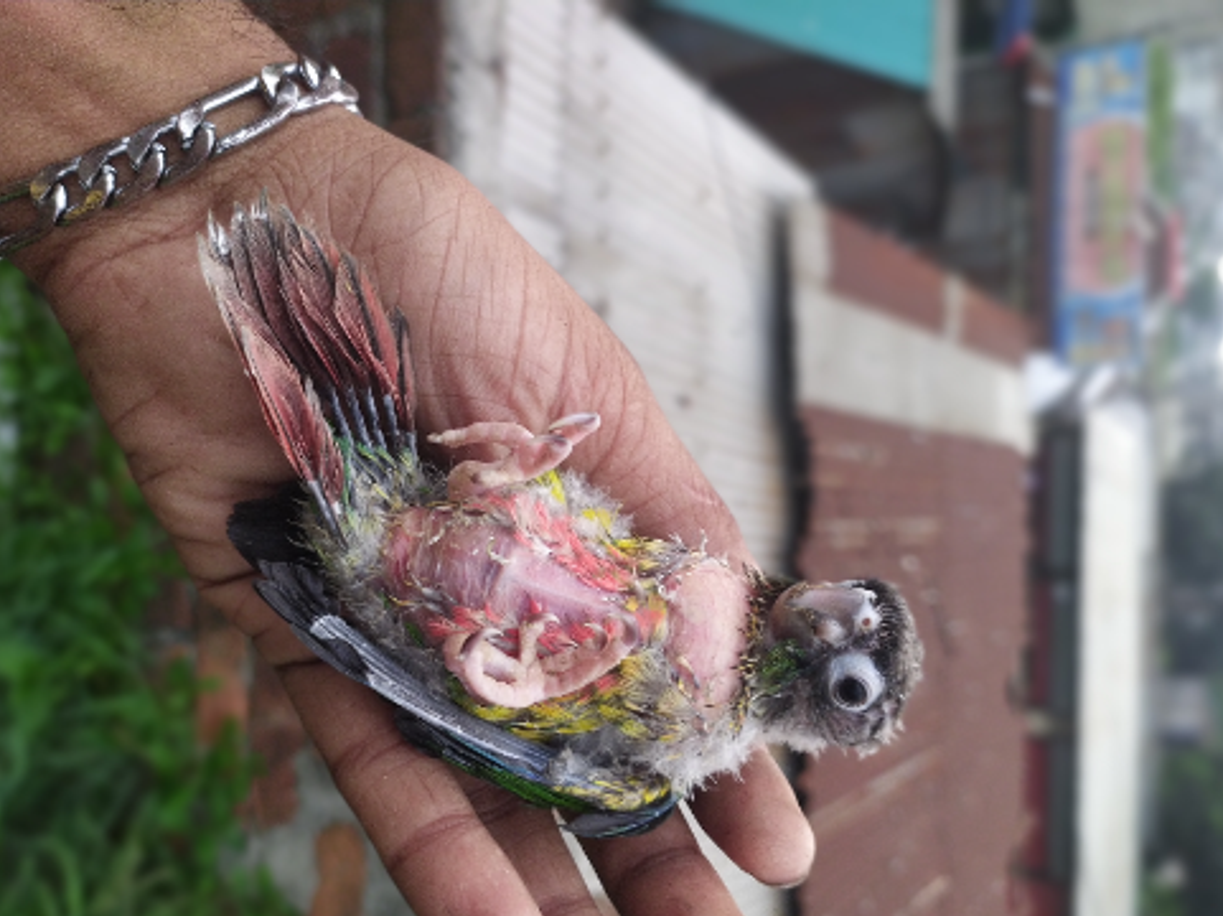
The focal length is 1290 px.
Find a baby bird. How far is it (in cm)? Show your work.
Pixel: (519, 576)
Edges: (199, 250), (865, 749)
Apparent size = √((865 - 199)² + (749 - 250)²) = 832 px
True size ≈ 14.5 cm
Depth = focal length × true size / apparent size = 1290 × 14.5 / 832 = 22.5 cm
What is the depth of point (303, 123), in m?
0.249
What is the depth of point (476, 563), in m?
0.221
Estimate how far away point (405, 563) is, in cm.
22.8
